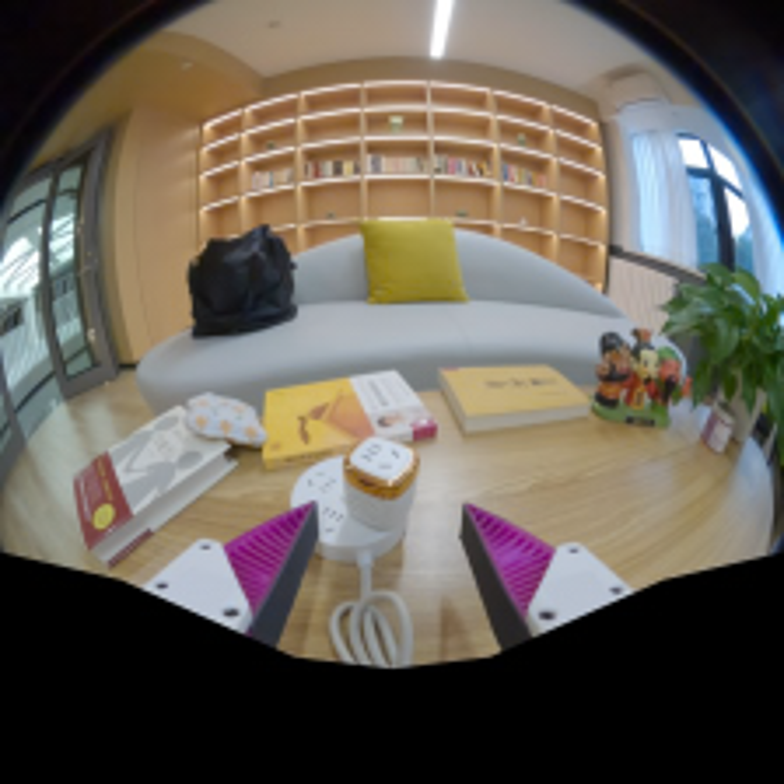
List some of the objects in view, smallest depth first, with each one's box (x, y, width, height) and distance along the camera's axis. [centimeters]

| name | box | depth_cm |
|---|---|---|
| white power strip | [144, 539, 108, 95] | 6.7 |
| white power strip | [525, 542, 109, 92] | 6.9 |
| white power strip | [290, 455, 116, 109] | 20.6 |
| patterned cloth pouch | [186, 392, 80, 56] | 29.2 |
| yellow book | [262, 371, 176, 98] | 35.4 |
| colorful cartoon figurine | [592, 329, 98, 98] | 35.8 |
| yellow book | [441, 364, 151, 70] | 38.6 |
| black bag | [189, 224, 109, 112] | 77.1 |
| yellow pillow | [360, 220, 109, 84] | 111.5 |
| gray sofa | [136, 231, 498, 182] | 120.1 |

